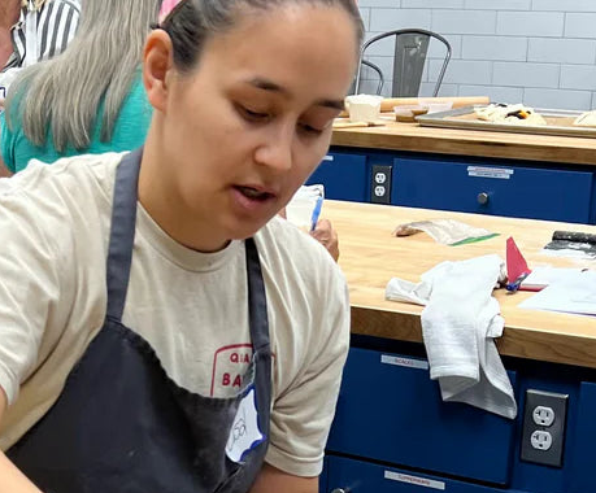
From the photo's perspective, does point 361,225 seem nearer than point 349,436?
No

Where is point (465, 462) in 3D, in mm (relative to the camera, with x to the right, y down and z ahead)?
(329, 426, 2456)

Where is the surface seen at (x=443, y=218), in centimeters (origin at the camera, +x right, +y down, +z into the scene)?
(39, -7, 346)

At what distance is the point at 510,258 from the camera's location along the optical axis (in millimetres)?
2716

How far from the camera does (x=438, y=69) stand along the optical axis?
7617mm

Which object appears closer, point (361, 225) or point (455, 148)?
point (361, 225)

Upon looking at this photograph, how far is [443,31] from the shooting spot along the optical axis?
7.57 meters

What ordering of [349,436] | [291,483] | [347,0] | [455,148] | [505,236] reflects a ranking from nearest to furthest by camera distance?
1. [347,0]
2. [291,483]
3. [349,436]
4. [505,236]
5. [455,148]

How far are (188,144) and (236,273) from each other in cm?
22

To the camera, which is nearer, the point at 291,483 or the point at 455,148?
the point at 291,483

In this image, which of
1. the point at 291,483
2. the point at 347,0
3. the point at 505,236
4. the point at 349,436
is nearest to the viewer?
the point at 347,0

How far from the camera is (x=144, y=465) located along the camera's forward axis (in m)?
1.38

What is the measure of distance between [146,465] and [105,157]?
13.9 inches

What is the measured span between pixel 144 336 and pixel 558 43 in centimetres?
621

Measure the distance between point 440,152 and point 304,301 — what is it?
3.68 meters

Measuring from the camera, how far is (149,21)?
2679mm

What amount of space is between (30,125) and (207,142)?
1.67m

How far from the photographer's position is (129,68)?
8.86 ft

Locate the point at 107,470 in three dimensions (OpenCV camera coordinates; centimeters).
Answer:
(-21, 25, 137)

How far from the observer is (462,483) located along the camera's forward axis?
2467 mm

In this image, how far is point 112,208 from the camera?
134 cm

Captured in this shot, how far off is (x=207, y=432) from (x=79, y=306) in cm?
22

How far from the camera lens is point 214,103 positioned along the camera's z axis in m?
1.22
